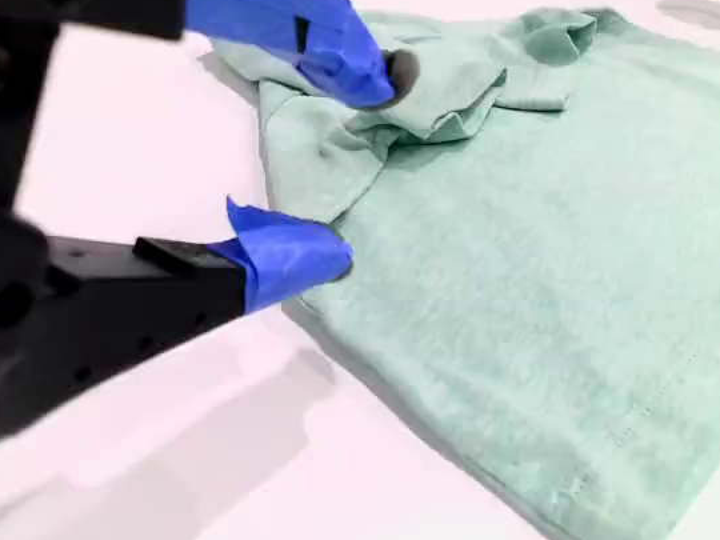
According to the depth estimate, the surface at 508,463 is 89 mm from the camera.
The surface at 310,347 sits 111 mm from the camera.
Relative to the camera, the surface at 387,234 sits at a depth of 129 mm.
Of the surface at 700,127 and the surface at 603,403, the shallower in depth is the surface at 603,403.
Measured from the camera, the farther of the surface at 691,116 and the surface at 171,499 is the surface at 691,116.
